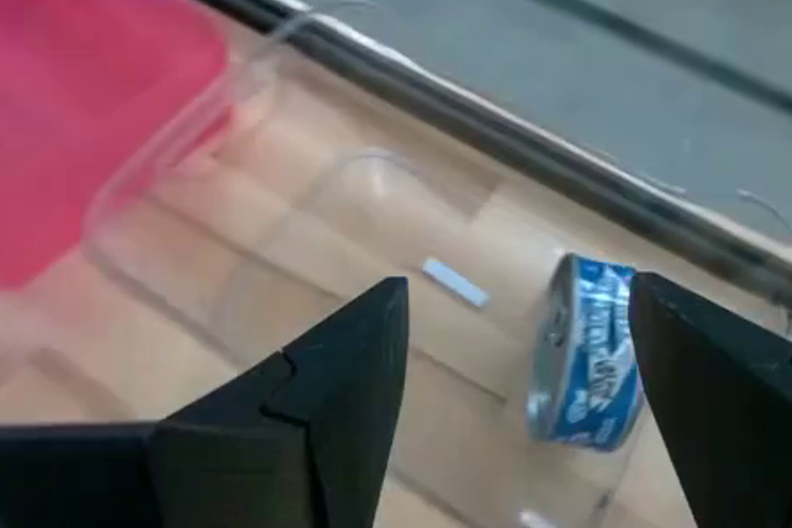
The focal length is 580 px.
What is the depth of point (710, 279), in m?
0.339
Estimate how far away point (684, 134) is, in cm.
147.5
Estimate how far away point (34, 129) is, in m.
0.362
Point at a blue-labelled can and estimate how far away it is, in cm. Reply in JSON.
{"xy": [587, 373], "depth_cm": 22.6}
